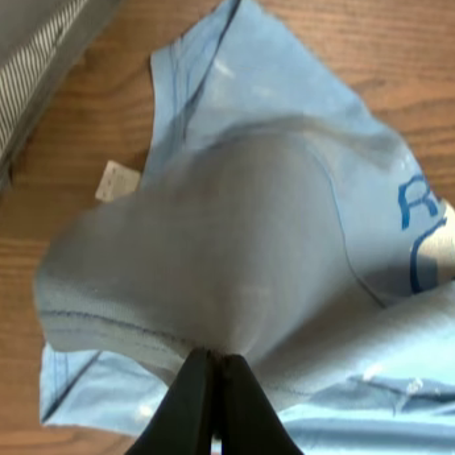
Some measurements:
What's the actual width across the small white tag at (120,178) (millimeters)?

Approximately 21 millimeters

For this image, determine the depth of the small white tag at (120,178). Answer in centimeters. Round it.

Approximately 28 centimeters

